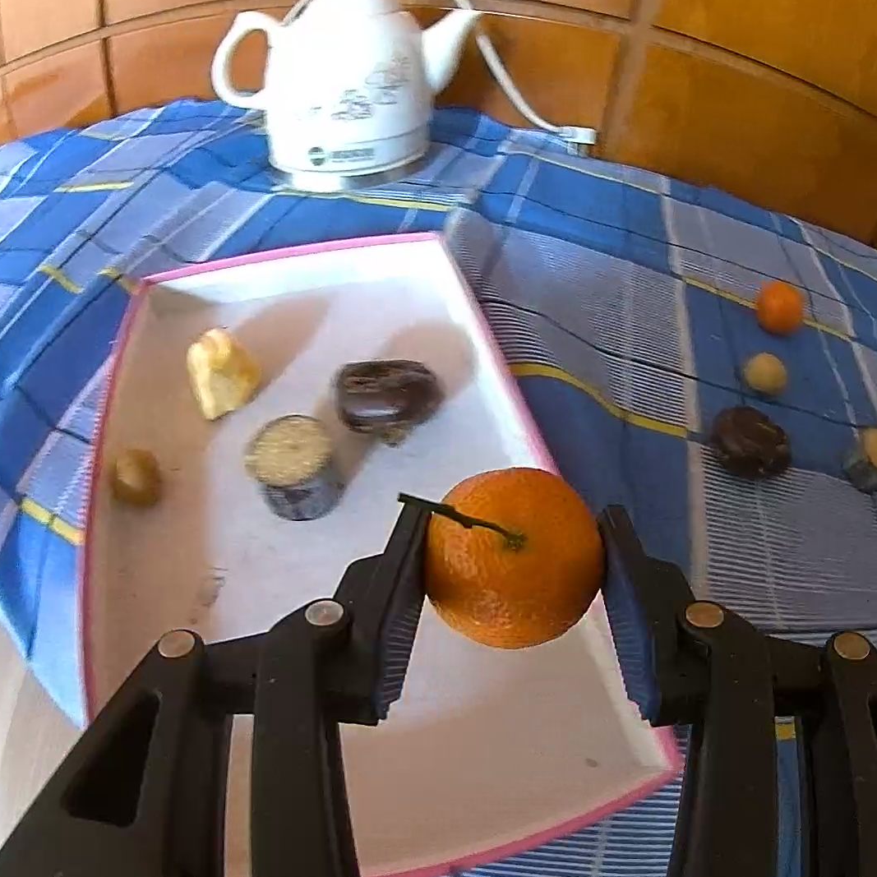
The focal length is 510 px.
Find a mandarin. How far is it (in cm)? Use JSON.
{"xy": [513, 557], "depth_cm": 9.2}
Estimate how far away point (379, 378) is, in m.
0.208
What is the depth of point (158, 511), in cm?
17.7
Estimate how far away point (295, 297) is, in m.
0.280
